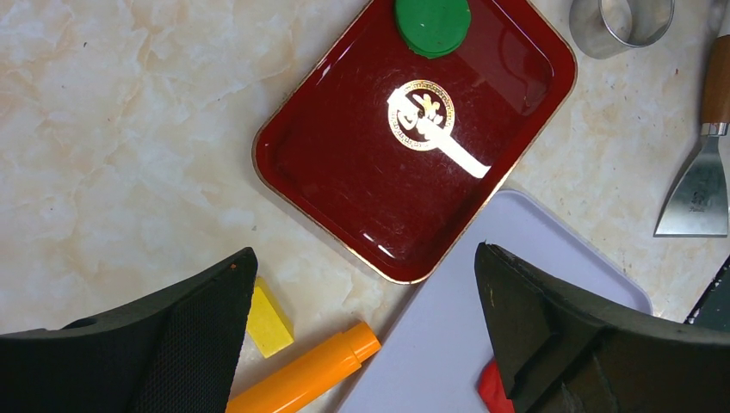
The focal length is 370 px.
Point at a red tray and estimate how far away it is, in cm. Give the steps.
Location: (393, 197)
Edges: (334, 44), (504, 177)
Size in pixels = sqrt((504 - 334)^2 + (177 - 44)^2) = 216 px
True size: about 16.9 cm
Depth = focal length * true size / size in pixels = 370 * 16.9 / 216 = 28.9 cm
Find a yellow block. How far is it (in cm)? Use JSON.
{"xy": [269, 330], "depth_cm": 26.6}
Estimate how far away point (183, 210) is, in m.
0.27
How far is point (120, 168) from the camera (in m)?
0.26
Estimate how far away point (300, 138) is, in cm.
28.2
